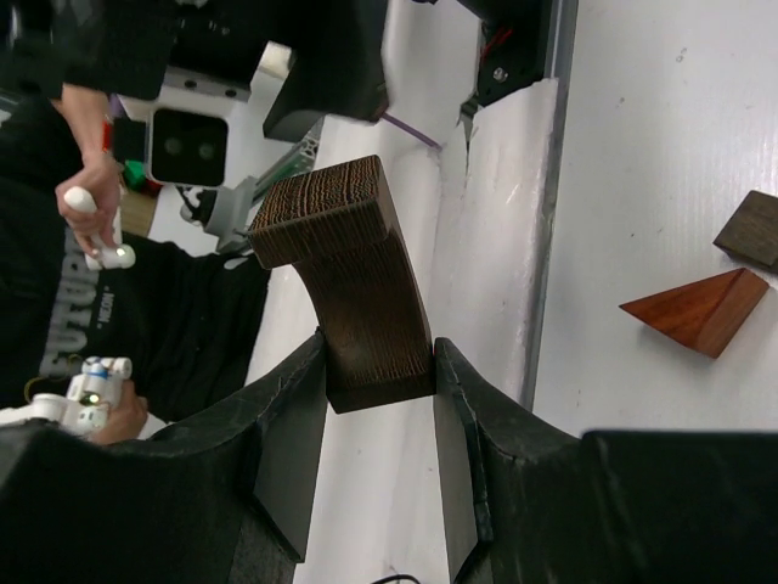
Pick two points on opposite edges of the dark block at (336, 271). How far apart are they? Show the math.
Actual size ~ 6.7 cm
Edge pixels: (307, 172), (376, 406)
Apparent size = sqrt((376 - 307)**2 + (406 - 172)**2) = 244 px
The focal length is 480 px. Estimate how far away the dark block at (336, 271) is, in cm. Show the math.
Distance from the camera = focal length * actual size / apparent size = 480 * 6.7 / 244 = 13.2 cm
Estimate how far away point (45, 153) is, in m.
0.817
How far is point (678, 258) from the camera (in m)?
0.258
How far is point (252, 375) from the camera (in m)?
0.803
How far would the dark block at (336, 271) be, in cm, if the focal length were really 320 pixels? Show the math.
Distance from the camera = focal length * actual size / apparent size = 320 * 6.7 / 244 = 8.8 cm
